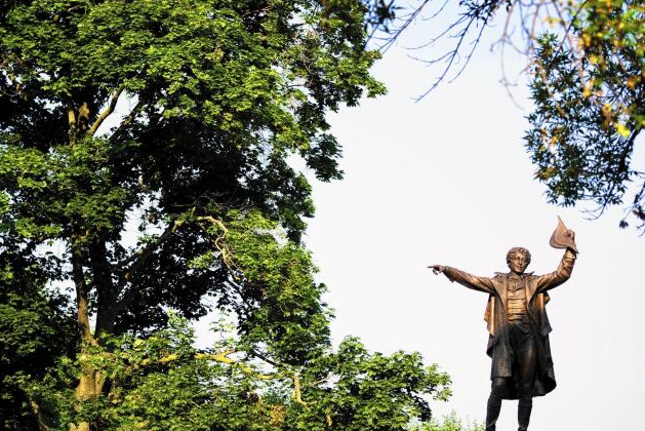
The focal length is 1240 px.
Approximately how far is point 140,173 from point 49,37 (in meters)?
3.93

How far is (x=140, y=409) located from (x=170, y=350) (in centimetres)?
176

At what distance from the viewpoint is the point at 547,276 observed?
614 inches

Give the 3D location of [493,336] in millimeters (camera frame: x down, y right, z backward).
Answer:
(1508, 2143, -15600)

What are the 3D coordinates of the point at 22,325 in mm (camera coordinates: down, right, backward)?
(2283, -6223, -25670)

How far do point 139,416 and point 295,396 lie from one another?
3294 millimetres

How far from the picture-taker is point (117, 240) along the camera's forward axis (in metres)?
29.0

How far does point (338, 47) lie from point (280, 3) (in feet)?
5.41

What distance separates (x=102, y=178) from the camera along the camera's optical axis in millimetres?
26206

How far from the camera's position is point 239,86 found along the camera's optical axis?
84.5 ft

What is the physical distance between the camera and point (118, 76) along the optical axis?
86.2ft

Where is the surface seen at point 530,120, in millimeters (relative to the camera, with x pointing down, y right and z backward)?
(-1177, 2584, -15506)

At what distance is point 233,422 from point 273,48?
837cm

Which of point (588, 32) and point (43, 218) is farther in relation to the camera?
point (43, 218)

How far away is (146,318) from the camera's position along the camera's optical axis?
99.0ft

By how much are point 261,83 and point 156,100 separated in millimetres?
2441

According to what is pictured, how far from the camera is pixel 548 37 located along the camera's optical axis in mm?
15487

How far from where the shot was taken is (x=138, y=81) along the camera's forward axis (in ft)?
83.2

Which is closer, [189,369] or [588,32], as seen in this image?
[588,32]

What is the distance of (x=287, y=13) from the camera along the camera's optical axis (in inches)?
1120

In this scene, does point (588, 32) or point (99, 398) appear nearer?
point (588, 32)
